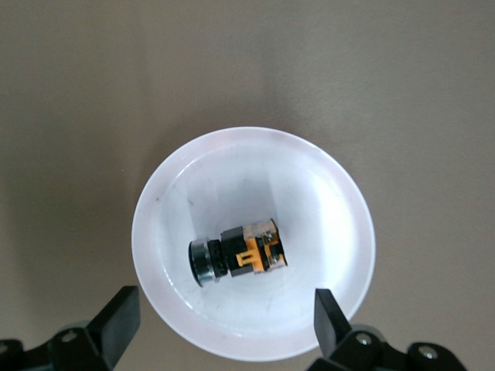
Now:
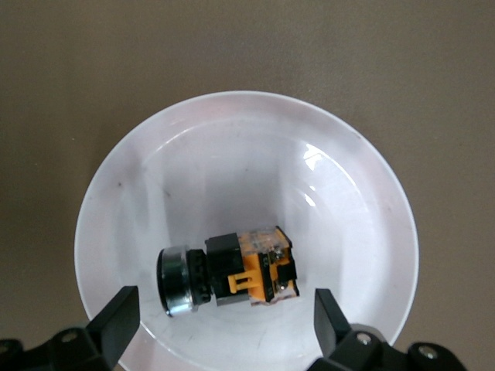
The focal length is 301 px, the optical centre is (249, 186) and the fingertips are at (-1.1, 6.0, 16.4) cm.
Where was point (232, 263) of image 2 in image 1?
[238, 246]
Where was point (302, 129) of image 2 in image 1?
[281, 149]
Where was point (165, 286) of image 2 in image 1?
[195, 265]
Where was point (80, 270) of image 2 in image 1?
[136, 262]
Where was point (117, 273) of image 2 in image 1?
[162, 262]
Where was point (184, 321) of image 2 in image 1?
[212, 292]
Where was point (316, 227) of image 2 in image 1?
[300, 216]
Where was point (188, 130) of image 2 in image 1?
[201, 156]
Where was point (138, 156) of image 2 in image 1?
[168, 178]
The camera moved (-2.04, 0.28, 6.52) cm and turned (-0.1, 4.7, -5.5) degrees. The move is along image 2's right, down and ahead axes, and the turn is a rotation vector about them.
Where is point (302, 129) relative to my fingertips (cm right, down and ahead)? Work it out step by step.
In image 1: (281, 149)
Lens distortion: small
Without the rotation = (281, 149) rotated by (0.1, -4.7, 5.5) degrees = (260, 151)
Parallax in x = 260 − 302 = -42 px
Pixels from centre = 260 − 249 = 11 px
Depth = (focal length × move right − pixels from centre × move ahead) ÷ parallax = (301 × (-2.04) − 11 × 6.52) ÷ (-42) = (-614.04 − 71.72) ÷ (-42) = -685.76 ÷ (-42) = 16.3 cm
Right of the camera = (x − centre x) × depth ÷ focal length = (302 − 249) × 16.3 ÷ 301 = 2.9 cm
Down from the camera = (y − centre y) × depth ÷ focal length = (129 − 186) × 16.3 ÷ 301 = -3.1 cm
Offset = (right, down, depth) − fingertips = (2.9, -3.1, 16.3) − (-1.1, 6.0, 16.4) = (4.0, -9.1, -0.1) cm
Between the fingers? no
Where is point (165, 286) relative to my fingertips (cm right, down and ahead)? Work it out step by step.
In image 1: (195, 265)
Lens distortion: small
Without the rotation = (195, 265) rotated by (0.1, -4.7, 5.5) degrees = (162, 259)
Parallax in y = 259 − 286 = -27 px
Pixels from centre = 259 − 186 = 73 px
Depth = (focal length × move down − pixels from centre × move ahead) ÷ parallax = (301 × 0.28 − 73 × 6.52) ÷ (-27) = (84.28 − 475.96) ÷ (-27) = -391.68 ÷ (-27) = 14.5 cm
Right of the camera = (x − centre x) × depth ÷ focal length = (165 − 249) × 14.5 ÷ 301 = -4.0 cm
Down from the camera = (y − centre y) × depth ÷ focal length = (286 − 186) × 14.5 ÷ 301 = 4.8 cm
Offset = (right, down, depth) − fingertips = (-4.0, 4.8, 14.5) − (-1.1, 6.0, 16.4) = (-2.9, -1.2, -1.9) cm
Between the fingers? maybe
